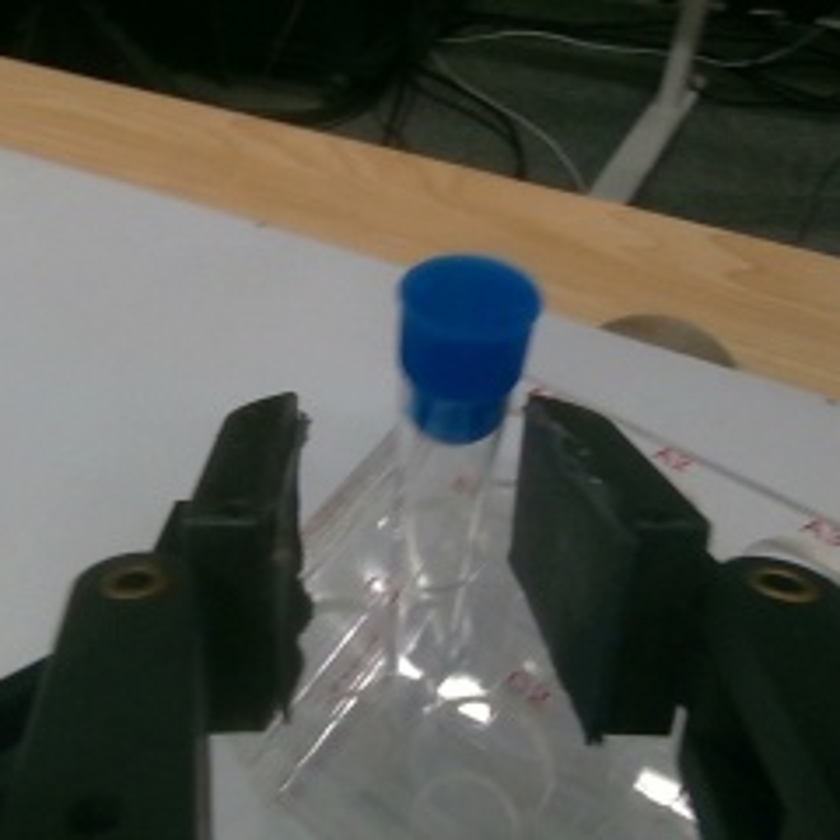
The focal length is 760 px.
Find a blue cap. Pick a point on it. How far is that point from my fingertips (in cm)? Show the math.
Where the fingertips would meet: pixel (394, 463), depth ≈ 11.2 cm
Blue cap: pixel (474, 302), depth ≈ 8.6 cm
Forward = object depth - fingertip depth = 8.6 - 11.2 = -2.6 cm
Right of the fingertips ≈ 0.7 cm
Down from the fingertips ≈ -2.0 cm
Distance = sqrt(forward^2 + right^2 + down^2) = sqrt((-2.6)^2 + 0.7^2 + (-2.0)^2) = 3.4 cm
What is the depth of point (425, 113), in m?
1.543
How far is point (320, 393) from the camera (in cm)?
23.6
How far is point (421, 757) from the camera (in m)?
0.160
